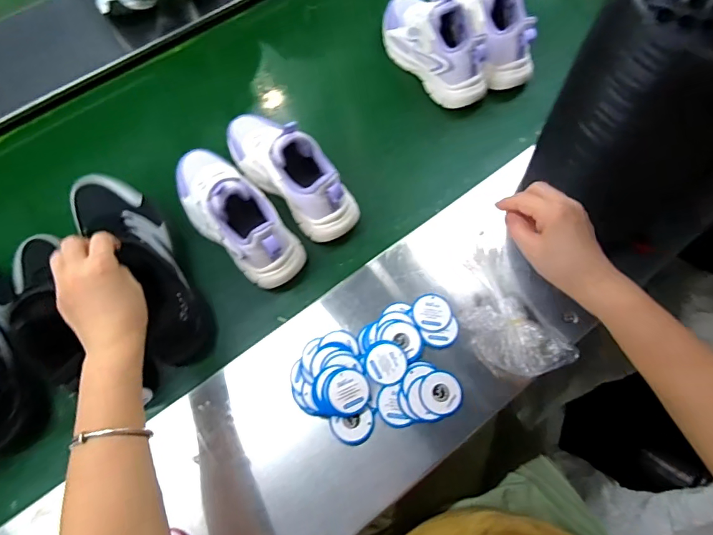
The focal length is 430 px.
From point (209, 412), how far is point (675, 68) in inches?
24.34

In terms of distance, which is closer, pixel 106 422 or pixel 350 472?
pixel 106 422

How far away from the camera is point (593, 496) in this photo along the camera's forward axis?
0.824 m

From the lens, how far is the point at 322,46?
757 mm

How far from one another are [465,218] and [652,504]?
669 mm

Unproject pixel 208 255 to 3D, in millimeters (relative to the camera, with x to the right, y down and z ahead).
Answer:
(-209, -17, 614)

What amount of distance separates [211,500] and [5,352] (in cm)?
30.1

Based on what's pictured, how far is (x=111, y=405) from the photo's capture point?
14.69 inches

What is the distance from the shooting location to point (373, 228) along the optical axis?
616 mm

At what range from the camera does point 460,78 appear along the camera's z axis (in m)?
0.642

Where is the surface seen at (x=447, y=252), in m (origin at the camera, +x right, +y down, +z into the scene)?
(0.119, -0.019, 0.560)

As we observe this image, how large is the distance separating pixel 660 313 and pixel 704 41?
0.735 ft

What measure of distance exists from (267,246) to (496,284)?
28.0 cm

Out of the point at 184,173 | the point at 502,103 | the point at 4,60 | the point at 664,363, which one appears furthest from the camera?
the point at 4,60

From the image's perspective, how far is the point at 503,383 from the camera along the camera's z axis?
489 mm

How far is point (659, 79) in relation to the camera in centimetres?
37.8

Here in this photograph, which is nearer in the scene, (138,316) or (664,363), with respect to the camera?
(664,363)

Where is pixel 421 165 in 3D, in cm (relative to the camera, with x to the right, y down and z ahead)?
(10.2, -15.8, 67.0)

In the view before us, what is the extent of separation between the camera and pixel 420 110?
71.8 cm

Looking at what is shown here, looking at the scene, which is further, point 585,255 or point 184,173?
point 184,173

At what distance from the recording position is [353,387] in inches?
18.57

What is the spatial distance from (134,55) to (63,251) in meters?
0.507

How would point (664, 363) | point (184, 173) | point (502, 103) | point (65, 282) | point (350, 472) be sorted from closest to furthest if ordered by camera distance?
point (664, 363) < point (65, 282) < point (350, 472) < point (184, 173) < point (502, 103)
